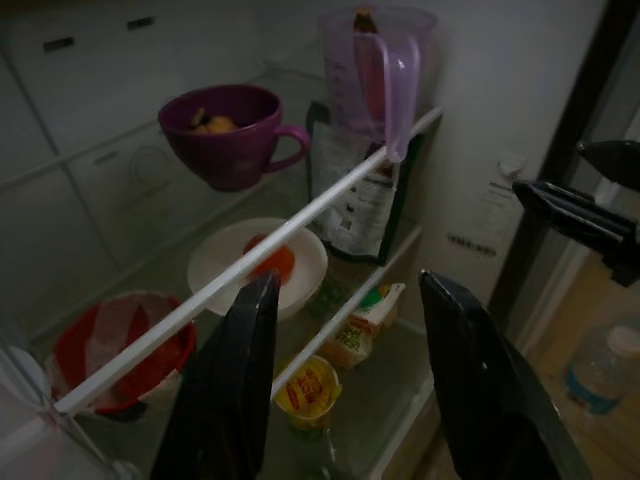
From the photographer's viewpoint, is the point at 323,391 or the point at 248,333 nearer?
the point at 248,333

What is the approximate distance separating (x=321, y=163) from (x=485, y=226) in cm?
23.7

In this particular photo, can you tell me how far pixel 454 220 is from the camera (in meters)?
0.566

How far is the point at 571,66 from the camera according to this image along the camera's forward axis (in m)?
0.383

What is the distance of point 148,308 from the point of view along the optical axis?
0.424 meters

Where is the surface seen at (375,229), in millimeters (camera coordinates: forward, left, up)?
(502, -70, 16)

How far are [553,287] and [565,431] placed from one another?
0.493 m

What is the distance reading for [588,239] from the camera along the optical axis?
0.229 m

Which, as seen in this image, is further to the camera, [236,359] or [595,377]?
[595,377]

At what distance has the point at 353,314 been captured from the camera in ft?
1.635

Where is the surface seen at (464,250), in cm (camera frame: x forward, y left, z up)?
(58.4, -21.1, -1.2)

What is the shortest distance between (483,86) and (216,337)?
1.493 ft

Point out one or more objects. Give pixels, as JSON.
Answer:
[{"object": "purple mug", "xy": [228, 135]}, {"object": "clear lilac jug", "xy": [380, 70]}, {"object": "printed pouch", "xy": [355, 195]}, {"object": "red-striped bowl", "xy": [111, 345]}, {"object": "tomato", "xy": [258, 264]}]

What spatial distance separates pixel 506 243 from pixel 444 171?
0.127 meters

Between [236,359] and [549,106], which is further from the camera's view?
[549,106]

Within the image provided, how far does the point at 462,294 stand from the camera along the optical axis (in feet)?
0.295

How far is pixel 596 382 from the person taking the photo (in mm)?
472

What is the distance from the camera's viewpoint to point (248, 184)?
0.354 meters
